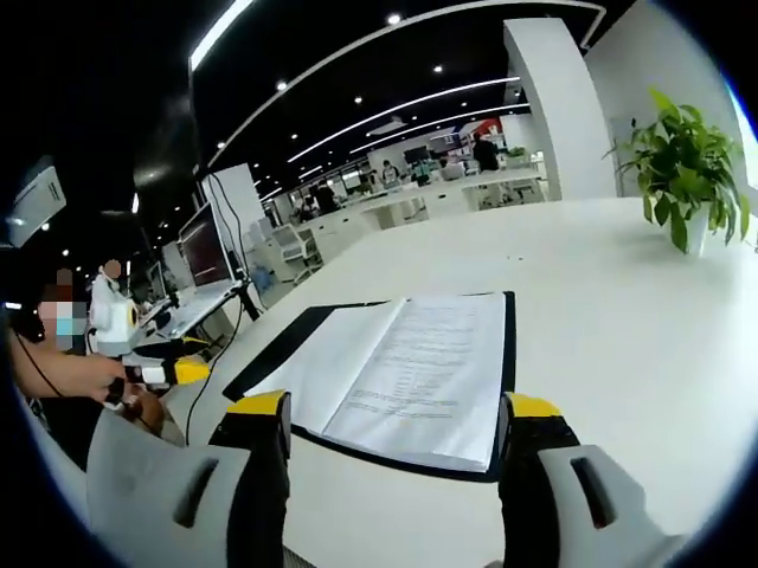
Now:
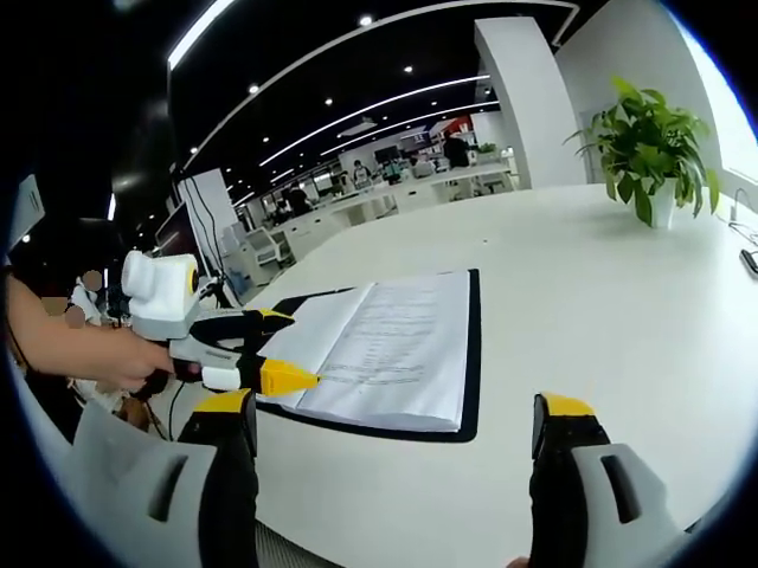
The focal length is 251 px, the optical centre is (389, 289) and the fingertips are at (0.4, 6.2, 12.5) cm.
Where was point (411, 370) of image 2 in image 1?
[443, 405]
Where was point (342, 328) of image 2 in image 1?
[372, 350]
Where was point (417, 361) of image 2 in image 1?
[449, 395]
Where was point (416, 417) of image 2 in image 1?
[447, 456]
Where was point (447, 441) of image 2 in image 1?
[474, 481]
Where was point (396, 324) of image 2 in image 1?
[428, 351]
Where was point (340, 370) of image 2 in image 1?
[369, 398]
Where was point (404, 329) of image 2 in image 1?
[436, 357]
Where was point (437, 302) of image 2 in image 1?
[471, 328]
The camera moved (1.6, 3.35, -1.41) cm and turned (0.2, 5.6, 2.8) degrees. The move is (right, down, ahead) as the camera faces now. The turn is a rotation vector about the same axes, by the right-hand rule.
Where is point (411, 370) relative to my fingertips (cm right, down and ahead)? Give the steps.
Same point in image 1: (443, 405)
Lens distortion: too large to triangulate
Estimated depth ≈ 25.6 cm
Right of the camera ≈ 2.4 cm
Down from the camera ≈ 8.7 cm
Offset = (right, down, depth) − fingertips = (2.4, 8.7, 25.6) − (0.4, 6.2, 12.5) = (2.0, 2.5, 13.1) cm
Would closing now pinch that exact spot? no
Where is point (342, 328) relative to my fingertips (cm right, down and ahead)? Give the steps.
Same point in image 1: (372, 350)
Lens distortion: small
Without the rotation = (372, 350) rotated by (-0.2, -5.6, -2.8) degrees = (350, 353)
Parallax in y = 353 − 328 = 25 px
Pixels from centre = 353 − 289 = 64 px
Depth = (focal length × move down − pixels from centre × move ahead) ÷ parallax = (251 × 3.35 − 64 × (-1.41)) ÷ 25 = (840.85 − (-90.24)) ÷ 25 = 931.09 ÷ 25 = 37.2 cm
Right of the camera = (x − centre x) × depth ÷ focal length = (342 − 389) × 37.2 ÷ 251 = -7.0 cm
Down from the camera = (y − centre y) × depth ÷ focal length = (328 − 289) × 37.2 ÷ 251 = 5.8 cm
Offset = (right, down, depth) − fingertips = (-7.0, 5.8, 37.2) − (0.4, 6.2, 12.5) = (-7.4, -0.4, 24.7) cm
Would closing now pinch that exact spot? no
